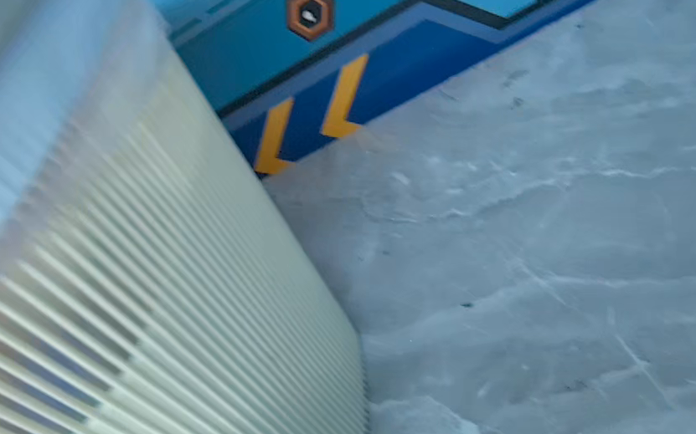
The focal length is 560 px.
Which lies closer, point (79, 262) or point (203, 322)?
point (79, 262)

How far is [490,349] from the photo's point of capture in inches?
13.84

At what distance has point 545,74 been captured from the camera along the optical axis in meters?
0.49

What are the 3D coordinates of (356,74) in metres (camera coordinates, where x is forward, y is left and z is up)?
(0.568, -0.008, 0.126)

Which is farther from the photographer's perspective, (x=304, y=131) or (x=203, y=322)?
(x=304, y=131)

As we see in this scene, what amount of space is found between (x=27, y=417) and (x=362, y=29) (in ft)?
1.47

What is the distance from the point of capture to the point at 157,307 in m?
0.20

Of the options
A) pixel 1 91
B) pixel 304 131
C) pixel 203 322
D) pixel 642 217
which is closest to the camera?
pixel 1 91

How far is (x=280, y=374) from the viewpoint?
26.9 cm

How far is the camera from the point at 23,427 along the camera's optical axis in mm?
162

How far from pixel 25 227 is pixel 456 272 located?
30.0 cm

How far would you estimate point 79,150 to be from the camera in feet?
0.59

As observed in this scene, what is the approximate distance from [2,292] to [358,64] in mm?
451

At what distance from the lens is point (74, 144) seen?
0.588ft

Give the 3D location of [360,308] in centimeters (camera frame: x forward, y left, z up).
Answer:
(42.5, -0.9, -6.7)

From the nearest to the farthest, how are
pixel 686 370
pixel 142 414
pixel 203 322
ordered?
pixel 142 414, pixel 203 322, pixel 686 370

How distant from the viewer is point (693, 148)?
14.88 inches

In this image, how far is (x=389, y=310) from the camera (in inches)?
16.15

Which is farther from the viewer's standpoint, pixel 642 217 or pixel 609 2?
pixel 609 2

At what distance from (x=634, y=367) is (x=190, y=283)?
0.792ft

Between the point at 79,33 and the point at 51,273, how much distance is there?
7.9 centimetres

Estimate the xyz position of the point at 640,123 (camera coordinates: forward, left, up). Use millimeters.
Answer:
(413, -208, 60)

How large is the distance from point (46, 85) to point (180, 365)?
0.314 feet
